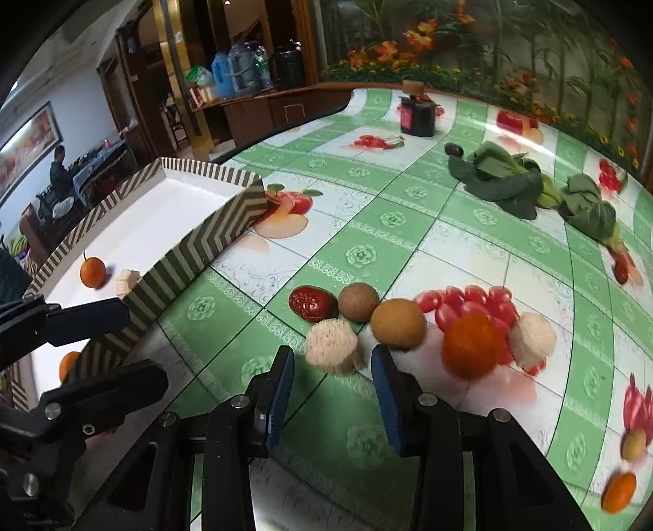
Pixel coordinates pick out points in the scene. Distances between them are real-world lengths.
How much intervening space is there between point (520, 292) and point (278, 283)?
0.17m

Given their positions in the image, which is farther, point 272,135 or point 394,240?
point 272,135

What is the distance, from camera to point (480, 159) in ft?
0.68

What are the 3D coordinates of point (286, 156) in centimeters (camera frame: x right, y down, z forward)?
(-5.6, -18.1, 30.2)

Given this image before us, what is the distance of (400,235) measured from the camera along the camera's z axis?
0.18 m

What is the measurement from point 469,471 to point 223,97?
6.150ft

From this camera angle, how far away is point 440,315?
0.453ft

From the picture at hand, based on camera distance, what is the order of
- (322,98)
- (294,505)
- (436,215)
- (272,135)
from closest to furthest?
1. (294,505)
2. (436,215)
3. (272,135)
4. (322,98)

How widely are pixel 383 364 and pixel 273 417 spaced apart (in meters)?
0.05

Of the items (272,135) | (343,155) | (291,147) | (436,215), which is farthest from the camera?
(272,135)

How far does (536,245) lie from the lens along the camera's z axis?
0.16 meters

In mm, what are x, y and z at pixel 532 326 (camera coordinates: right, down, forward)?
(112, 19, 104)

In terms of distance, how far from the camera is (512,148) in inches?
11.25

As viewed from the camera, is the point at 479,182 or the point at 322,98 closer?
the point at 479,182

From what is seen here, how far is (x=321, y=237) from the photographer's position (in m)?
0.19

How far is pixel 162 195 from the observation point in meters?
0.26

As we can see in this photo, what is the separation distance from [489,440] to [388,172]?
0.842 ft

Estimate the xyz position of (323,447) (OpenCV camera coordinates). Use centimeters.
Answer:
(-0.2, 7.4, 10.3)

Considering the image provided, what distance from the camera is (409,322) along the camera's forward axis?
116 millimetres

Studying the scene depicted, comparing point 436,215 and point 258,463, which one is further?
point 436,215

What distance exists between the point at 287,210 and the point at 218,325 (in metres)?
0.12

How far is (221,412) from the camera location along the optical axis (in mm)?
69

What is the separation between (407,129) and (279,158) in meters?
0.21
